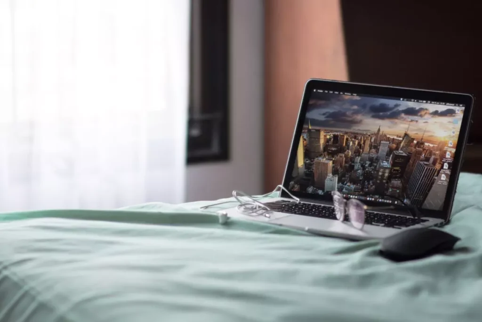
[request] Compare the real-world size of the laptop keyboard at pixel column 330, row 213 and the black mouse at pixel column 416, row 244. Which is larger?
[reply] The laptop keyboard
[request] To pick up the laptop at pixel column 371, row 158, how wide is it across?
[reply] 26 centimeters
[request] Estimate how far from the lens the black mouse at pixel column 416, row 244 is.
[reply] 124 centimeters
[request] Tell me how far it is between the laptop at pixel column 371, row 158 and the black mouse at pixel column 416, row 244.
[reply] 33 centimeters
